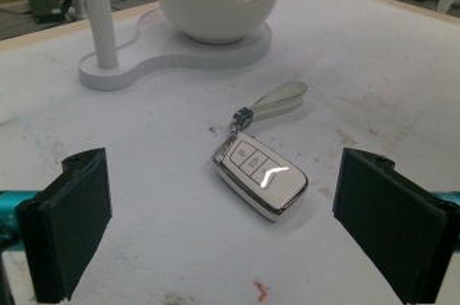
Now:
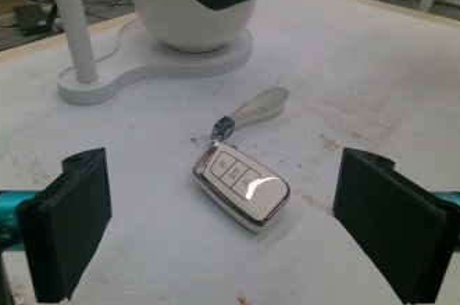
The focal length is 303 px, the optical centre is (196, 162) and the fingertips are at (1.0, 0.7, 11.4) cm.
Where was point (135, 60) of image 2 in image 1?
[155, 49]
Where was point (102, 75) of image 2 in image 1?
[122, 62]
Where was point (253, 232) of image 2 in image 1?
[270, 220]
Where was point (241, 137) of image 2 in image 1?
[260, 128]
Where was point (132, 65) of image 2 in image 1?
[152, 54]
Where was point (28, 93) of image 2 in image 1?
[49, 77]
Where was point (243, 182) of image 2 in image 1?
[262, 171]
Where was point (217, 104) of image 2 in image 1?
[236, 95]
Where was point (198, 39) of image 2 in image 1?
[218, 31]
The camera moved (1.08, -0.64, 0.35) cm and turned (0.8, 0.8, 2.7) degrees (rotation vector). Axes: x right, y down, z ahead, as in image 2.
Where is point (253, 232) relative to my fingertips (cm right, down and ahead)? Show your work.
Same point in image 1: (270, 220)
Lens distortion: small
With the camera's turn undone = (270, 220) rotated by (-0.8, -0.8, -2.7) degrees = (268, 221)
Parallax in x = 268 - 253 = 15 px
Pixels from centre = 268 - 196 = 72 px
Depth = (focal length × move right - pixels from centre × move ahead) / parallax = (303 × 1.08 - 72 × 0.35) / 15 = (327.24 - 25.2) / 15 = 302.04 / 15 = 20.1 cm
Right of the camera = (x - centre x) × depth / focal length = (253 - 196) × 20.1 / 303 = 3.8 cm
Down from the camera = (y - centre y) × depth / focal length = (232 - 162) × 20.1 / 303 = 4.6 cm
From the fingertips = (right, down, depth) - fingertips = (3.8, 4.6, 20.1) - (1.0, 0.7, 11.4) = (2.8, 3.9, 8.7) cm
Between the fingers? no
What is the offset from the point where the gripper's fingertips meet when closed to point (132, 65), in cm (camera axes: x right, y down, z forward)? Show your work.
Same point in image 1: (152, 54)
Lens distortion: small
With the camera's turn undone = (152, 54) rotated by (-0.8, -0.8, -2.7) degrees = (143, 61)
Parallax in x = 143 - 132 = 11 px
Pixels from centre = 143 - 196 = -53 px
Depth = (focal length × move right - pixels from centre × move ahead) / parallax = (303 × 1.08 - (-53) × 0.35) / 11 = (327.24 - (-18.55)) / 11 = 345.79 / 11 = 31.4 cm
Right of the camera = (x - centre x) × depth / focal length = (132 - 196) × 31.4 / 303 = -6.6 cm
Down from the camera = (y - centre y) × depth / focal length = (65 - 162) × 31.4 / 303 = -10.1 cm
From the fingertips = (right, down, depth) - fingertips = (-6.6, -10.1, 31.4) - (1.0, 0.7, 11.4) = (-7.6, -10.8, 20.0) cm
Between the fingers? no
